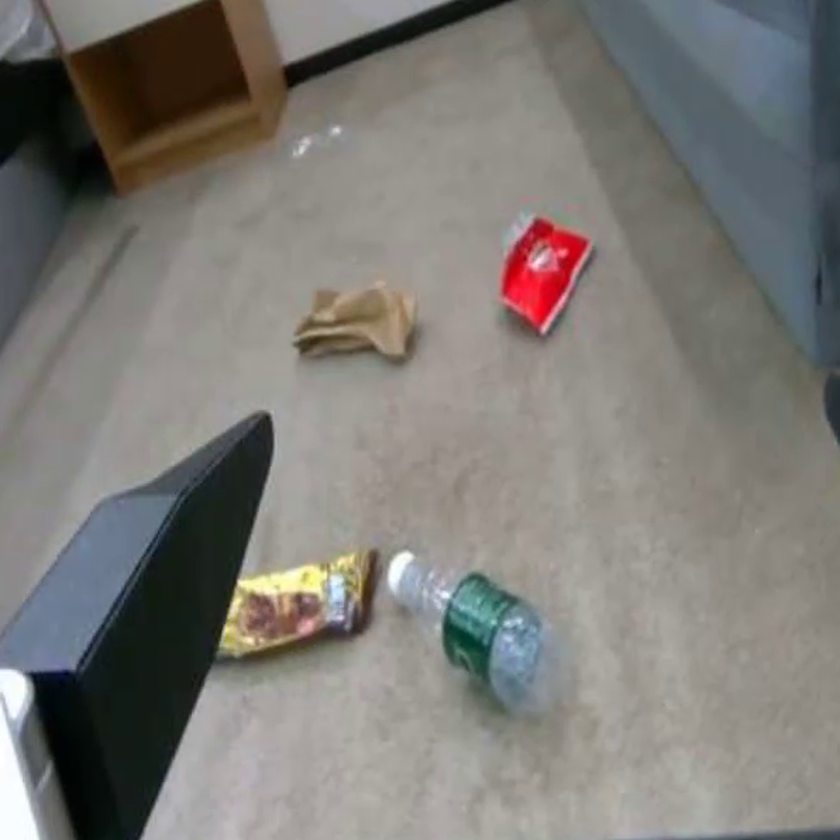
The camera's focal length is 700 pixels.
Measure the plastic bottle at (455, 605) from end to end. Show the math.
Actual size ~ 17.2 cm
Edges: (394, 555), (555, 687)
Apparent size = sqrt((555 - 394)**2 + (687 - 555)**2) = 208 px
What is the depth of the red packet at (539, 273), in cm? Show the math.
Actual size ~ 9.0 cm
Edges: (506, 257), (571, 290)
Apparent size = sqrt((571 - 506)**2 + (290 - 257)**2) = 73 px
Distance from the camera = focal length * actual size / apparent size = 700 * 9.0 / 73 = 86.3 cm
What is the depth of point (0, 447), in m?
1.051
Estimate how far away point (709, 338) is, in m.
0.777
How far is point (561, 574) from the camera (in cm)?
62.1
